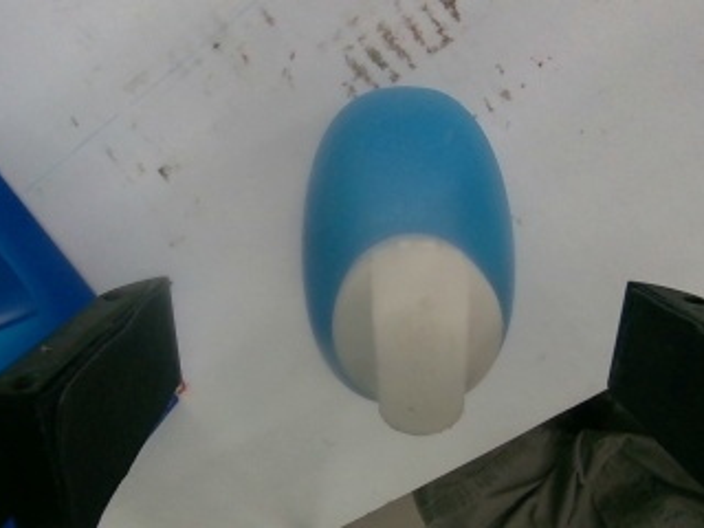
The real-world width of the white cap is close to 1.2 in.
